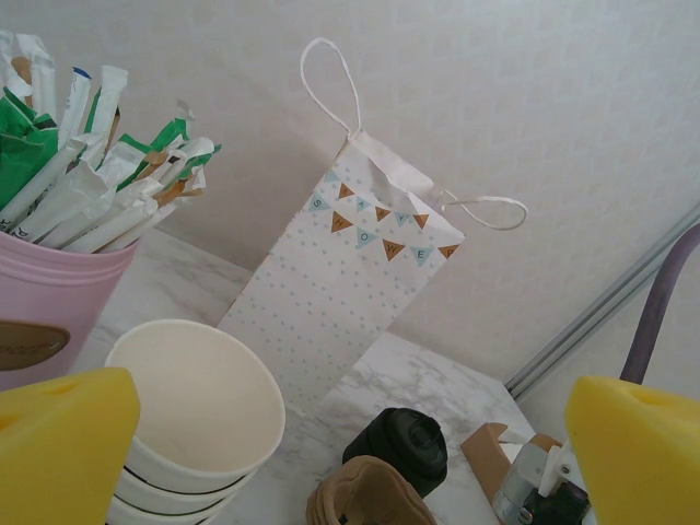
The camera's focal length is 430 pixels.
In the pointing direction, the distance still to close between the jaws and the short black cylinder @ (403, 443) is 20.3 centimetres.
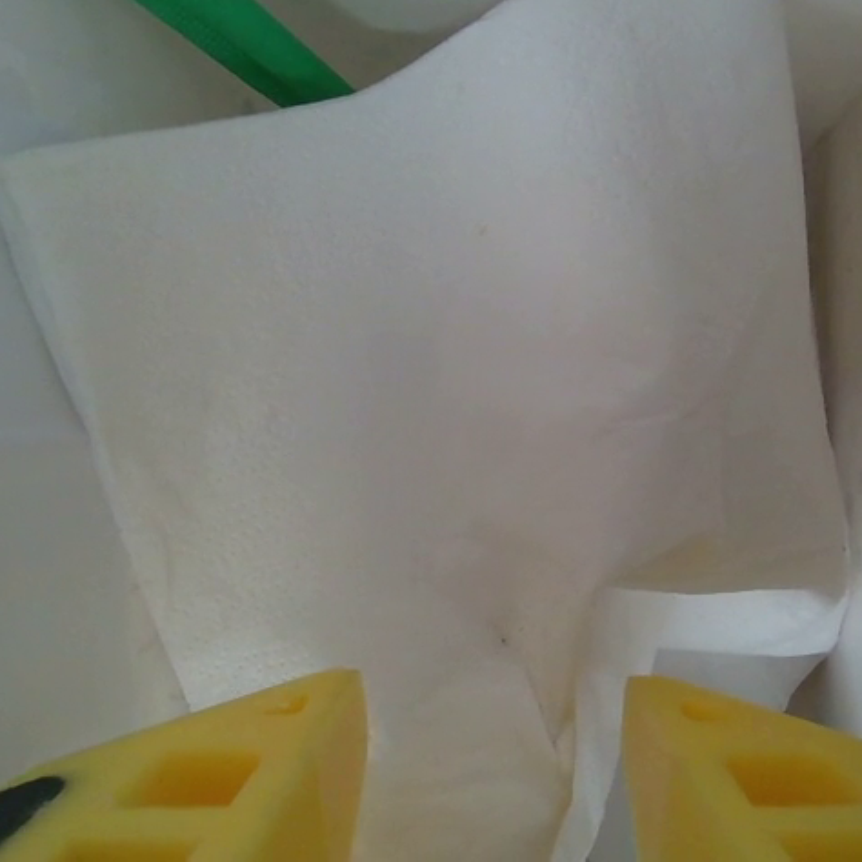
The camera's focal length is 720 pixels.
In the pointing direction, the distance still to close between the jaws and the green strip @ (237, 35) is 4.5 centimetres.
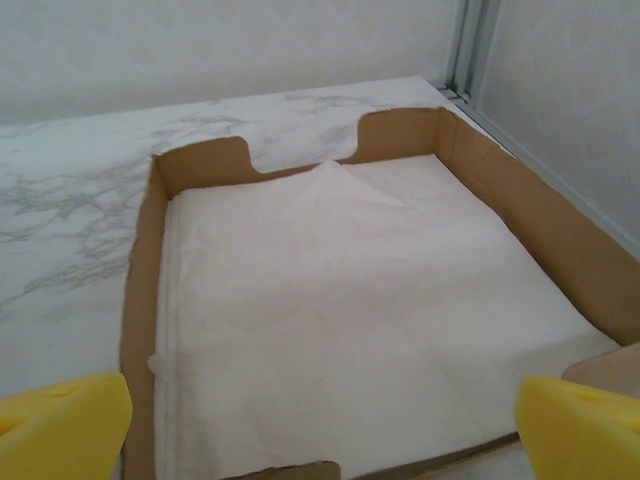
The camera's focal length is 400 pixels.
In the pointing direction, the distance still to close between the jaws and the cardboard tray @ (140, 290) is 8.3 centimetres.
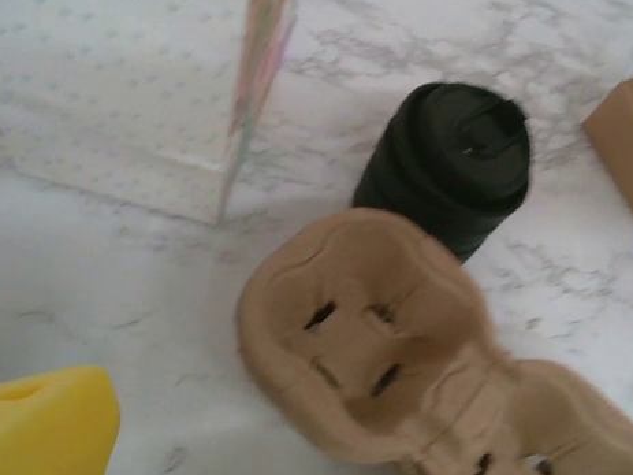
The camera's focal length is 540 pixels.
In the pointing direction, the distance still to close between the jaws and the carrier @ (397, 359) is 14.1 centimetres.
